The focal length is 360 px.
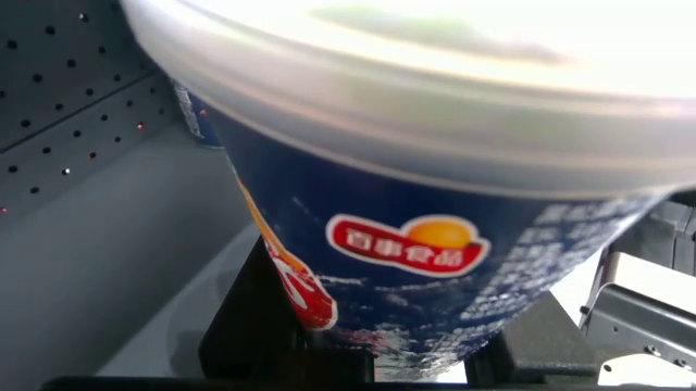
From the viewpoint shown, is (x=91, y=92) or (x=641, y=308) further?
(x=641, y=308)

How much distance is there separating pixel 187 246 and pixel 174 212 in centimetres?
3.4

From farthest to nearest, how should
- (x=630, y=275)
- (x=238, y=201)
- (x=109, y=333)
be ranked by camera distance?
(x=630, y=275) → (x=238, y=201) → (x=109, y=333)

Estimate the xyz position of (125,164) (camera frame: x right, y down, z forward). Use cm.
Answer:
(-18.4, -3.3, 29.4)

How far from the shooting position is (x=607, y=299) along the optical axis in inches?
15.93

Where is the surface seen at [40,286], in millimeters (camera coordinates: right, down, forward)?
(-193, 52, 223)

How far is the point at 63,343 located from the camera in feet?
0.671

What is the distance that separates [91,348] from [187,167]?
0.498 ft

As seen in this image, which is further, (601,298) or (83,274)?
(601,298)

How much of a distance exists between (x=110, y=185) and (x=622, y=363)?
0.511 meters

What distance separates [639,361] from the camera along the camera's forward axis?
36.3 cm

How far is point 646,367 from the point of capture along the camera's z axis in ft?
1.180

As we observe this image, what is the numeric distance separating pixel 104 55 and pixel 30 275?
0.170 m

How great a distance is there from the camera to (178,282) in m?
0.238

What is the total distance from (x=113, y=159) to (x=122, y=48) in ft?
0.298

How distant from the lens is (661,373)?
0.357 meters

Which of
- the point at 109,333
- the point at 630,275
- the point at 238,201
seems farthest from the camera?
the point at 630,275

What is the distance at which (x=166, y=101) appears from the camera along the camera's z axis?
0.324 metres

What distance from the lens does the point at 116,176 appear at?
0.286 m

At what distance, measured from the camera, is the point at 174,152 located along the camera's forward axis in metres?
0.312

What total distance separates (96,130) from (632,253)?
58.5 cm

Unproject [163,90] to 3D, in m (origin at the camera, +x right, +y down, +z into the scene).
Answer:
(-0.165, -0.103, 0.319)

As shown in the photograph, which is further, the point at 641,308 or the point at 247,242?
the point at 641,308
